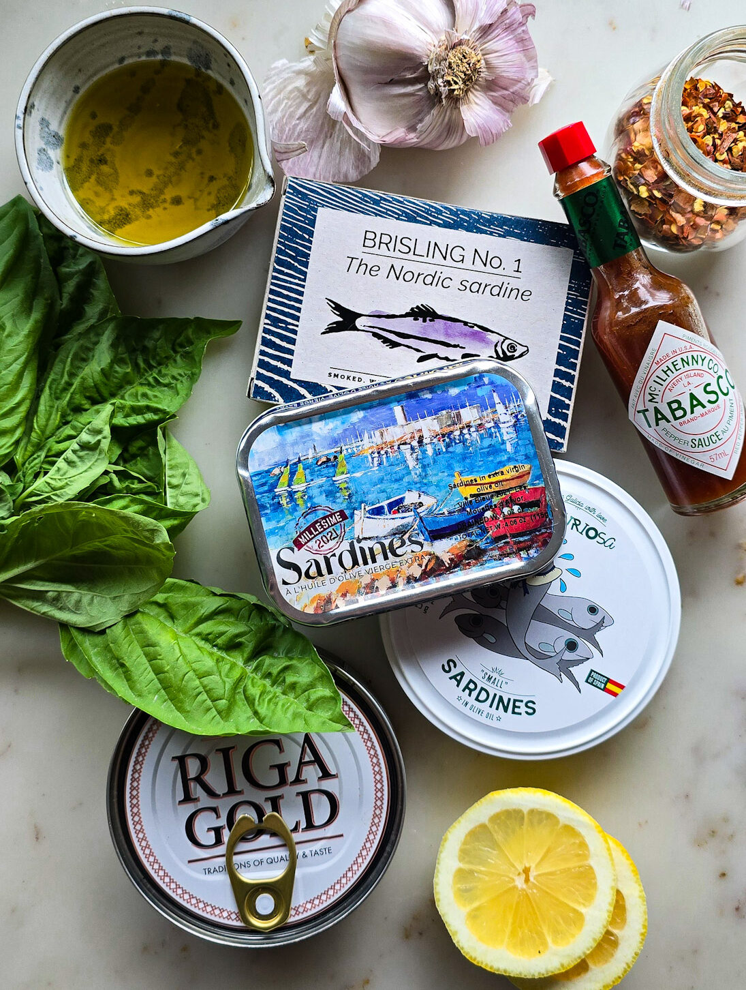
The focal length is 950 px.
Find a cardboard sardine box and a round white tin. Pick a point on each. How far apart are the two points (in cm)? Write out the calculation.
Cardboard sardine box: pixel (417, 297), depth ≈ 34.0 cm
Round white tin: pixel (550, 635), depth ≈ 33.3 cm
Offset across the image ≈ 12.8 cm
Depth offset = 34.0 − 33.3 = 0.7 cm
Straight-line distance = √(offset across the image² + depth offset²) = √(12.8² + 0.7²) = 12.8 cm
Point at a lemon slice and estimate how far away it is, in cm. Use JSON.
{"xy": [525, 882], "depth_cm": 32.1}
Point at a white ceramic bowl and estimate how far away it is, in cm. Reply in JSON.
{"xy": [98, 61], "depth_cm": 32.3}
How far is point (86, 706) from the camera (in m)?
0.355
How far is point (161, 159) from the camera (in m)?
0.332
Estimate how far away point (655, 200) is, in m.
0.319
